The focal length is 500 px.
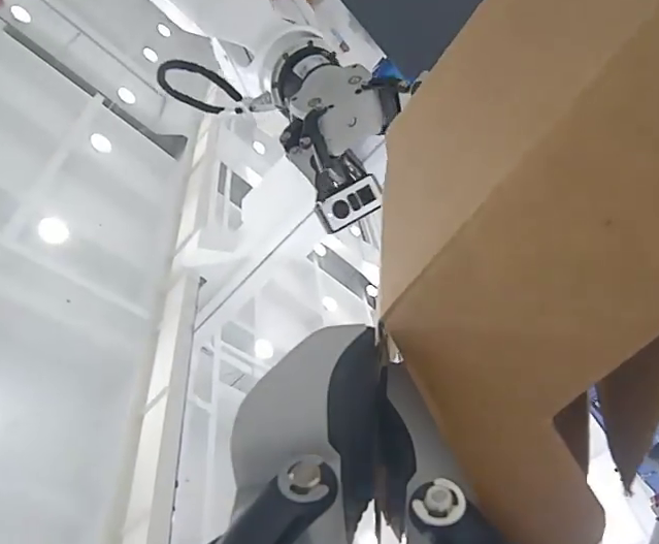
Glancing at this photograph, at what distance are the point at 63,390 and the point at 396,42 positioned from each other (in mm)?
6592

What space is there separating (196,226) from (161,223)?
804 mm

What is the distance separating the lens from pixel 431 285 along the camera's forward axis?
3.85 inches

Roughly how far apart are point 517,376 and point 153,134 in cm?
1064.5

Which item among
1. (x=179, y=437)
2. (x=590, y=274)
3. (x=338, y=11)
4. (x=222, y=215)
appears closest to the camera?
(x=590, y=274)

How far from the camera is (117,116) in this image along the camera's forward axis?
9.258 metres

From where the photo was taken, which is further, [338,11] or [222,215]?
[222,215]

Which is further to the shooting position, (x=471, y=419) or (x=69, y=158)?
(x=69, y=158)

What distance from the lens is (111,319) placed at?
7397mm

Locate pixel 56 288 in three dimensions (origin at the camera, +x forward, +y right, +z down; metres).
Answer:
(7.032, -3.725, 0.231)

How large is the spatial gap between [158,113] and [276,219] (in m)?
3.566

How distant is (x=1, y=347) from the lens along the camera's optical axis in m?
6.097

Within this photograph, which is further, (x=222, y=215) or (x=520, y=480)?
(x=222, y=215)

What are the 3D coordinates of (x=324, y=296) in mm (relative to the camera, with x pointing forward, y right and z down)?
(9782, -95, 487)

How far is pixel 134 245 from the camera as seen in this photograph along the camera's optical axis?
844.9cm

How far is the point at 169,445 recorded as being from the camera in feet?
19.570

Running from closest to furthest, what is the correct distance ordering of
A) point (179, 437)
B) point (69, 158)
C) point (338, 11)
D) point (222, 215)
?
point (338, 11)
point (179, 437)
point (69, 158)
point (222, 215)

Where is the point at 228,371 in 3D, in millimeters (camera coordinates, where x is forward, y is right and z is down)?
(8137, -1668, 1618)

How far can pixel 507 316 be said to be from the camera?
8.7cm

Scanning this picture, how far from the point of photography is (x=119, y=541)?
5.613m

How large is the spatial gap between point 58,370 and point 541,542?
735.4cm

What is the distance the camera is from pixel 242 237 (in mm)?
8451

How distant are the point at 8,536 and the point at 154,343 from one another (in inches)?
129.38
